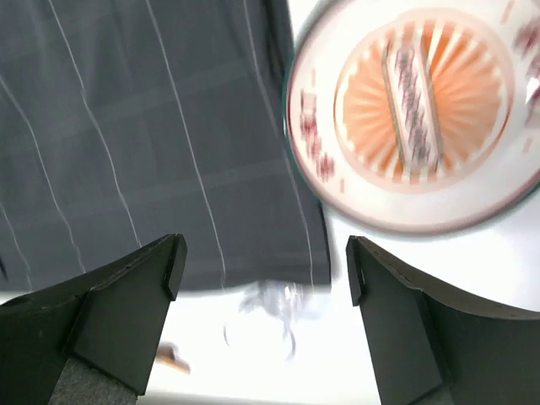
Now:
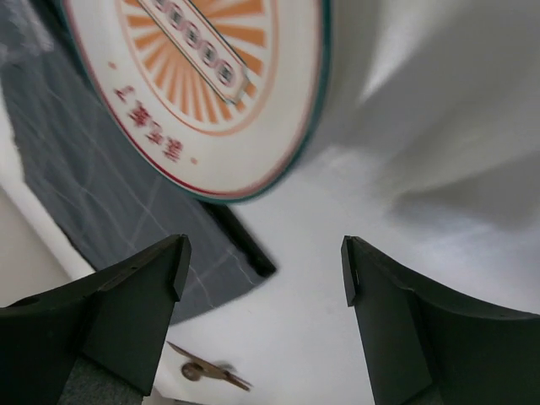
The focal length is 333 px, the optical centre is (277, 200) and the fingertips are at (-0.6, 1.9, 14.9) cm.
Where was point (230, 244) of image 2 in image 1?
[322, 238]
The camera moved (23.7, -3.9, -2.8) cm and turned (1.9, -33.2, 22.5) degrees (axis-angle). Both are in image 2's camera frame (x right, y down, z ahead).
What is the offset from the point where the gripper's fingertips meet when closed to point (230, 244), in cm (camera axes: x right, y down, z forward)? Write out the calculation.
Match in image 1: (322, 238)
Lens distortion: small
Corrected for the turn = (322, 238) rotated by (-1.9, 33.2, -22.5) degrees = (580, 190)
Parallax in x = 580 - 230 = 350 px
Pixels from centre = 580 - 277 = 303 px
Depth = (focal length * move right - pixels from centre * move ahead) / parallax = (333 * 23.7 - 303 * (-2.8)) / 350 = (7892.1 - (-848.4)) / 350 = 8740.5 / 350 = 25.0 cm
Right of the camera = (x - centre x) * depth / focal length = (230 - 277) * 25.0 / 333 = -3.5 cm
Down from the camera = (y - centre y) * depth / focal length = (244 - 200) * 25.0 / 333 = 3.3 cm
From the fingertips = (right, down, depth) - fingertips = (-3.5, 3.3, 25.0) - (-0.6, 1.9, 14.9) = (-2.9, 1.4, 10.1) cm
Between the fingers? no
